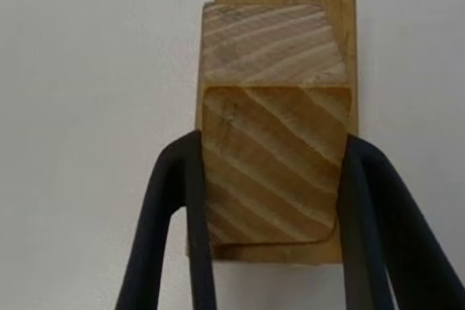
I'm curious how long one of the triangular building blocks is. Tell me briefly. It's 4.5 centimetres long.
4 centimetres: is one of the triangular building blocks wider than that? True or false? false
